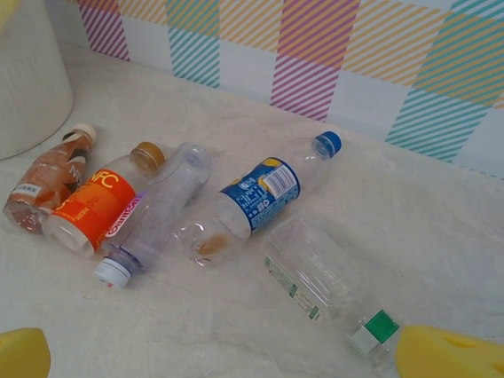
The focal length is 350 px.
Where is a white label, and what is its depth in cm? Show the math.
Location: (279, 181)
Edge pixels: (273, 170), (287, 190)
Span in the image = sqrt((287 - 273)^2 + (190 - 170)^2) = 24 px
Physical span ≈ 2.5 cm
Distance from the camera = focal length * physical span / span in the image = 350 * 2.5 / 24 = 36.5 cm
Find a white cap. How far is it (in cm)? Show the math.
Location: (110, 272)
Edge pixels: (98, 264), (126, 283)
Span in the image = sqrt((126 - 98)^2 + (283 - 264)^2) = 34 px
Physical span ≈ 3.2 cm
Distance from the camera = focal length * physical span / span in the image = 350 * 3.2 / 34 = 32.9 cm
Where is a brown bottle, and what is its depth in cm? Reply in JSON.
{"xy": [55, 175], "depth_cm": 37.7}
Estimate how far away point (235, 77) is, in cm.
52.9
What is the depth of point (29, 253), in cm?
38.3
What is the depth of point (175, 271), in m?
0.367
